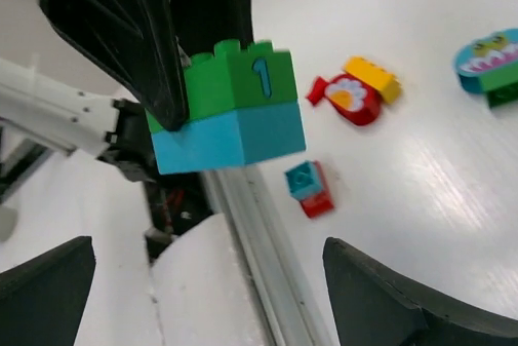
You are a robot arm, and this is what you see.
If the goal is to move the gripper toward the green brick located at (516,81), is the correct sideways direction left or right? Format: JSON Answer: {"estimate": "right"}
The green brick located at (516,81) stays where it is. Does the yellow brick located at (374,76) need to be moved left or right to reach it? Format: JSON Answer: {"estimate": "right"}
Moving the gripper 40 cm ahead, are its fingertips left short of the yellow brick located at (374,76)? Format: JSON Answer: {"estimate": false}
Determine whether a 48 cm forward translation of the gripper leaves the fingertips short of the point level with the green brick located at (516,81). Format: JSON Answer: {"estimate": false}
